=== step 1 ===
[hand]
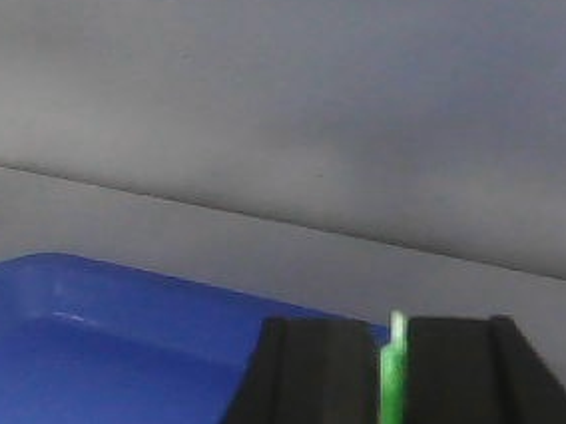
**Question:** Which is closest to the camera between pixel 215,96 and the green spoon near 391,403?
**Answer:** the green spoon near 391,403

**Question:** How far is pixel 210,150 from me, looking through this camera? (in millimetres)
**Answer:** 698 millimeters

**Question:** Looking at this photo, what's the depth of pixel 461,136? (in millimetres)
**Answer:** 589 millimeters

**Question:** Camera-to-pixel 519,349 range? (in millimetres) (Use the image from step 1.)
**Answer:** 108 millimeters

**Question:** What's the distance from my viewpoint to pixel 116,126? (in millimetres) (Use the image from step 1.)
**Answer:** 737 millimeters

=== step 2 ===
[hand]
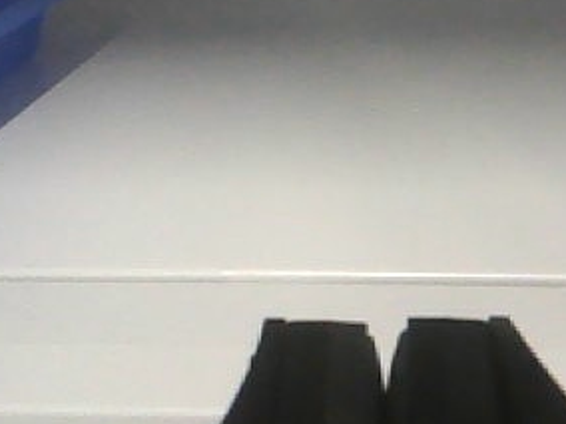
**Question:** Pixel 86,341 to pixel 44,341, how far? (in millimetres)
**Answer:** 10 millimeters

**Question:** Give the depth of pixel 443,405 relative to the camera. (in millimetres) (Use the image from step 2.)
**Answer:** 103 millimeters

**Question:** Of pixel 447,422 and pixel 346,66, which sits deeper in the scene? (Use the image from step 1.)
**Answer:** pixel 346,66

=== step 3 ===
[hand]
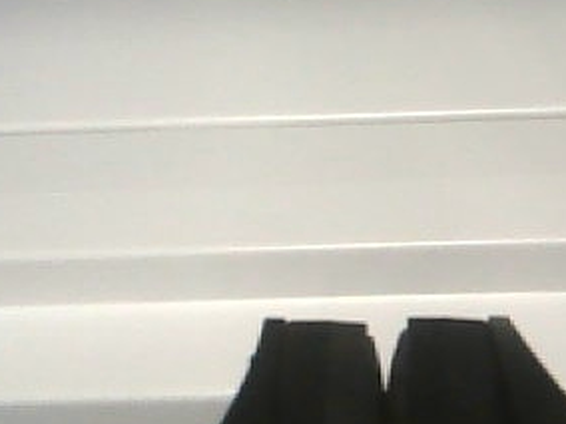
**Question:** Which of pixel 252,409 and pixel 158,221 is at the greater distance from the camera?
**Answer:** pixel 158,221

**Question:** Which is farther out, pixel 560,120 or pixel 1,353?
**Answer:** pixel 560,120

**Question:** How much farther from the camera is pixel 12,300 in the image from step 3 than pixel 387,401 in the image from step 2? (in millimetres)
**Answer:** 90 millimeters

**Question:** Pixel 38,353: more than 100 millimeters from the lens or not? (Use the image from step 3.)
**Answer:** yes

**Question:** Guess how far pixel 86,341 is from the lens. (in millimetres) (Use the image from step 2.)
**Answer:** 237 millimeters

